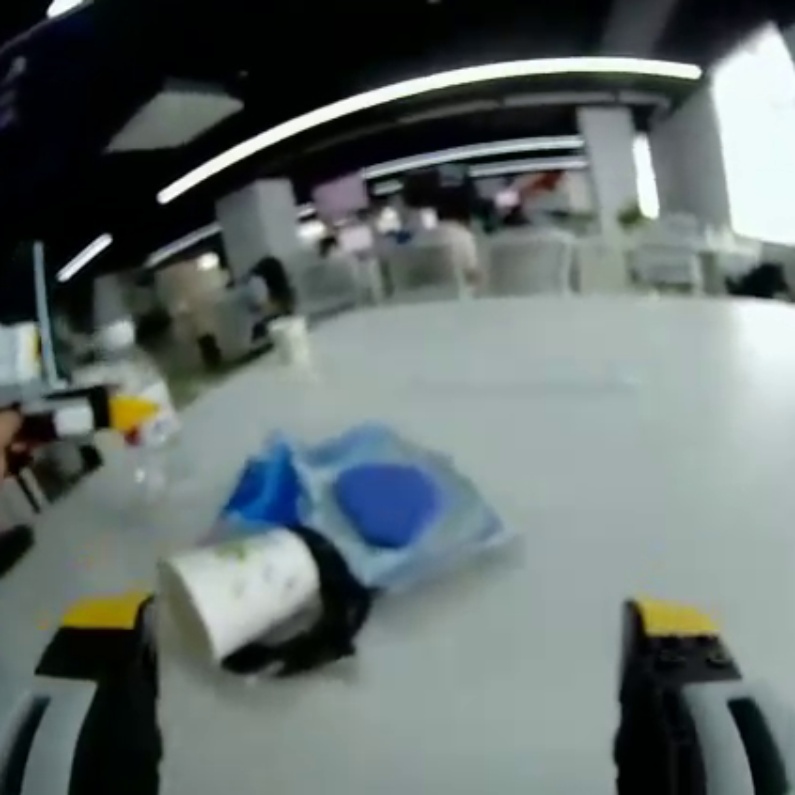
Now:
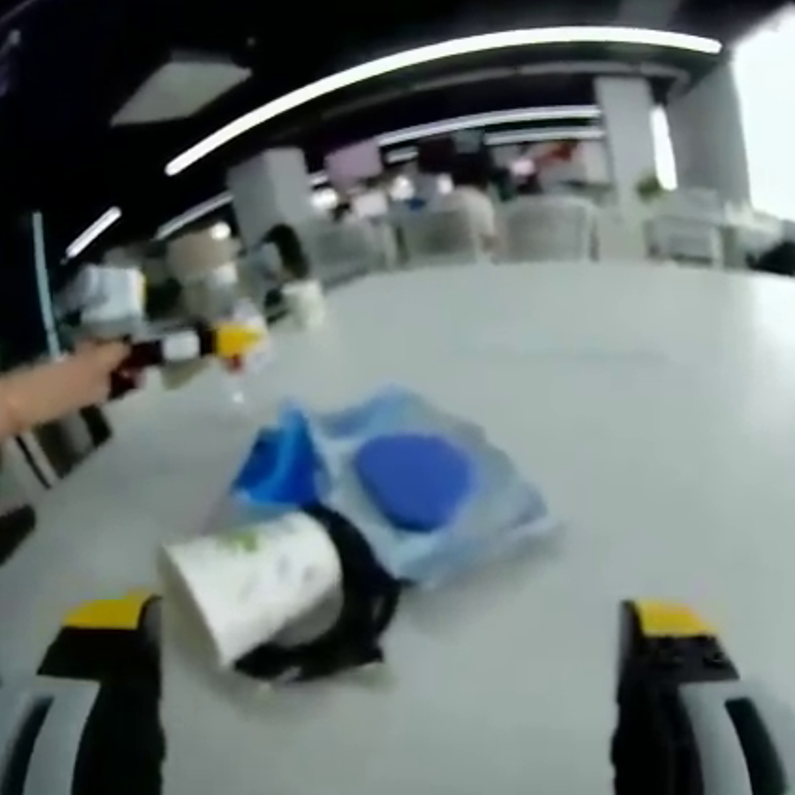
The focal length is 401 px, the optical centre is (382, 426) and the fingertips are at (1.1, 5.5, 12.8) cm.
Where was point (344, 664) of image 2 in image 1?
[322, 659]
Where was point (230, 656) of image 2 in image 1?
[221, 653]
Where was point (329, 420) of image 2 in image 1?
[311, 451]
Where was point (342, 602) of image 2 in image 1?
[320, 607]
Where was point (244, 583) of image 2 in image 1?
[235, 588]
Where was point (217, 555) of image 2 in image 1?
[212, 562]
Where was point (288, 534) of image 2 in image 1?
[274, 548]
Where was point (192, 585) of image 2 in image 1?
[190, 587]
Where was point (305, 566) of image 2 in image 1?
[287, 576]
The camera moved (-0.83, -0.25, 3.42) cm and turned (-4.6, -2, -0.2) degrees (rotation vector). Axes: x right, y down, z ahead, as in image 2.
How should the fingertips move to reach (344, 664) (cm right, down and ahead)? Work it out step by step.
Same point in image 1: (322, 659)
Lens distortion: large, but it mostly cancels out here
Corrected for the turn = (322, 659) rotated by (4.6, 2, 0.2) degrees = (338, 617)
Parallax in y = 617 - 664 = -47 px
Pixels from centre = 617 - 426 = 191 px
Depth = (focal length * move down - pixels from centre * move ahead) / parallax = (401 * (-0.25) - 191 * 3.42) / (-47) = (-100.25 - 653.22) / (-47) = -753.47 / (-47) = 16.0 cm
Right of the camera ~ -1.7 cm
Down from the camera ~ 10.9 cm
Offset = (right, down, depth) - fingertips = (-1.7, 10.9, 16.0) - (1.1, 5.5, 12.8) = (-2.8, 5.4, 3.2) cm
Between the fingers? no
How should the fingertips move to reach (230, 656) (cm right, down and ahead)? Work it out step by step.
Same point in image 1: (221, 653)
Lens distortion: large, but it mostly cancels out here
Corrected for the turn = (221, 653) rotated by (4.6, 2, 0.2) degrees = (242, 609)
Parallax in y = 609 - 656 = -47 px
Pixels from centre = 609 - 426 = 183 px
Depth = (focal length * move down - pixels from centre * move ahead) / parallax = (401 * (-0.25) - 183 * 3.42) / (-47) = (-100.25 - 625.86) / (-47) = -726.11 / (-47) = 15.4 cm
Right of the camera ~ -7.1 cm
Down from the camera ~ 10.7 cm
Offset = (right, down, depth) - fingertips = (-7.1, 10.7, 15.4) - (1.1, 5.5, 12.8) = (-8.2, 5.2, 2.6) cm
Between the fingers? no
